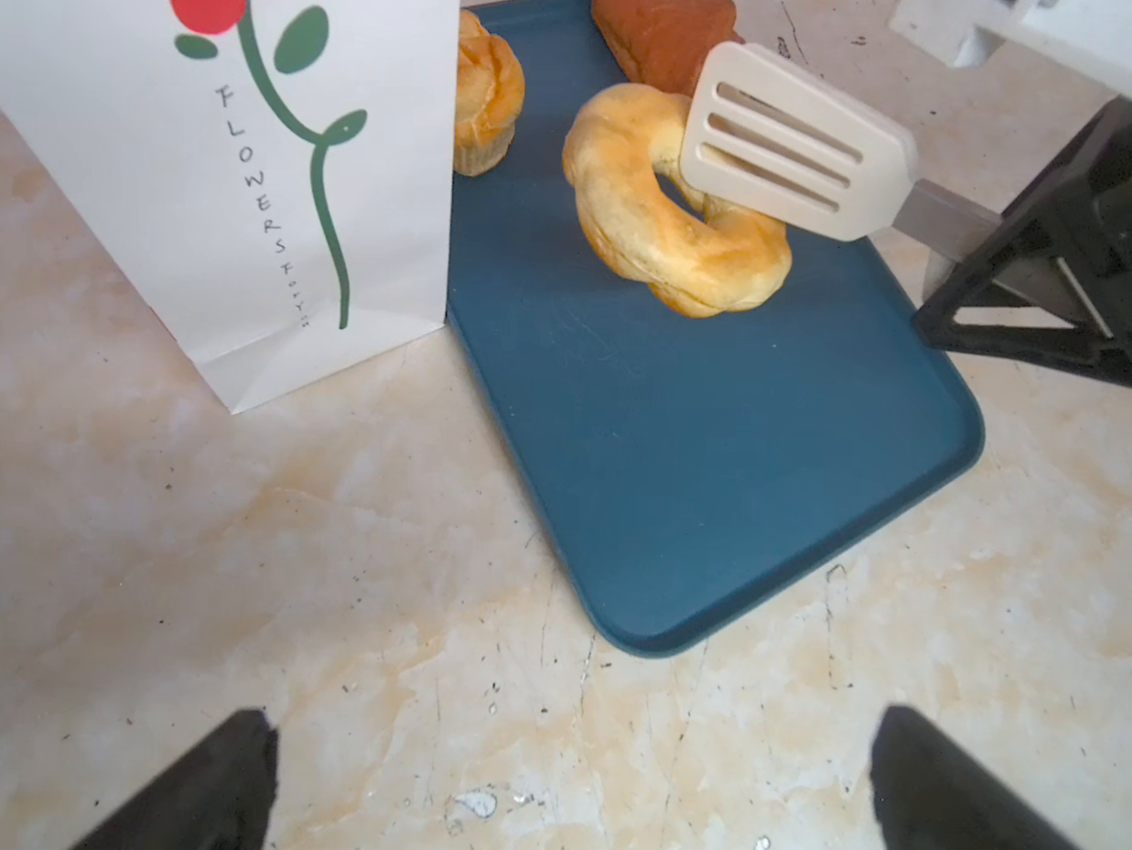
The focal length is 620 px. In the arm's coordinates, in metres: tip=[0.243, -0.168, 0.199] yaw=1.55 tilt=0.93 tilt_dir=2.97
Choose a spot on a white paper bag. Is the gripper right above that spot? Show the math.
White paper bag: at (197, 14)
Where the gripper would land: (478, 729)
Gap right in the image ≈ -0.085 m
Gap up in the image ≈ 0.138 m
Image right, in the arm's axes = (cos(yaw), sin(yaw)) = (cos(1.55), sin(1.55)) = (0.021, 1.000)
Image up, in the arm's axes = (-sin(yaw), cos(yaw)) = (-1.000, 0.021)
Move = gap right * image right + gap up * image up = -0.085 * (0.021, 1.000) + 0.138 * (-1.000, 0.021) = (-0.140, -0.082) m
Goal = tip + move = (0.243, -0.168) + (-0.140, -0.082) = (0.103, -0.250) m
Length of the move = sqrt((-0.140)^2 + (-0.082)^2) = 0.162 m
Lined up (within 0.02 m)? 0.162 >= 0.02, so no
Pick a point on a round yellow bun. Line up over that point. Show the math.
Round yellow bun: at (490, 74)
Where the gripper would land: (478, 729)
Gap right in the image ≈ -0.016 m
Gap up in the image ≈ 0.297 m
Image right, in the arm's axes = (cos(yaw), sin(yaw)) = (cos(1.55), sin(1.55)) = (0.021, 1.000)
Image up, in the arm's axes = (-sin(yaw), cos(yaw)) = (-1.000, 0.021)
Move = gap right * image right + gap up * image up = -0.016 * (0.021, 1.000) + 0.297 * (-1.000, 0.021) = (-0.297, -0.010) m
Goal = tip + move = (0.243, -0.168) + (-0.297, -0.010) = (-0.054, -0.178) m
Length of the move = sqrt((-0.297)^2 + (-0.010)^2) = 0.297 m
Lined up before the move (within 0.02 m)? 0.297 >= 0.02, so no
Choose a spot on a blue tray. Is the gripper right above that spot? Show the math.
Blue tray: at (721, 444)
Where the gripper would land: (478, 729)
Gap right in the image ≈ 0.121 m
Gap up in the image ≈ 0.127 m
Image right, in the arm's axes = (cos(yaw), sin(yaw)) = (cos(1.55), sin(1.55)) = (0.021, 1.000)
Image up, in the arm's axes = (-sin(yaw), cos(yaw)) = (-1.000, 0.021)
Move = gap right * image right + gap up * image up = 0.121 * (0.021, 1.000) + 0.127 * (-1.000, 0.021) = (-0.124, 0.124) m
Goal = tip + move = (0.243, -0.168) + (-0.124, 0.124) = (0.119, -0.044) m
Length of the move = sqrt((-0.124)^2 + 0.124^2) = 0.175 m
Lined up (within 0.02 m)? 0.175 >= 0.02, so no
